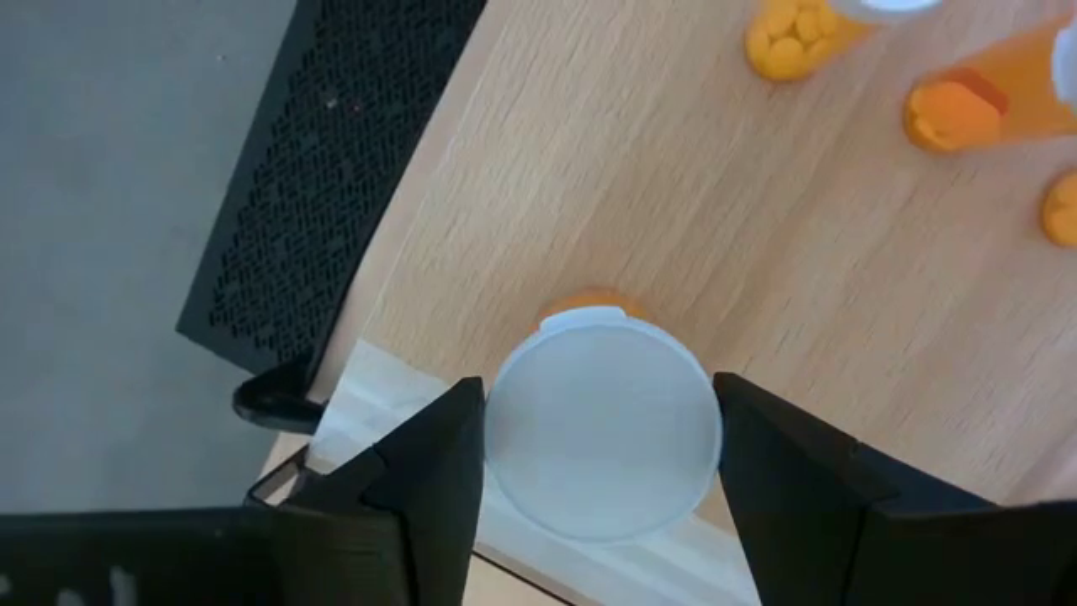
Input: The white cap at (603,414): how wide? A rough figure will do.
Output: In reality, the white cap at (603,414) is 44 millimeters wide.
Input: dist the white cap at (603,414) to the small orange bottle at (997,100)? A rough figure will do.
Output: The distance of the white cap at (603,414) from the small orange bottle at (997,100) is about 110 millimeters.
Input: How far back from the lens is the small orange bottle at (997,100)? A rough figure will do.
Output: The small orange bottle at (997,100) is at a depth of 116 millimeters.
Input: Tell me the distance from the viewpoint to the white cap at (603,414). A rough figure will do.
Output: Along the camera's viewing axis, the white cap at (603,414) is 98 millimeters out.
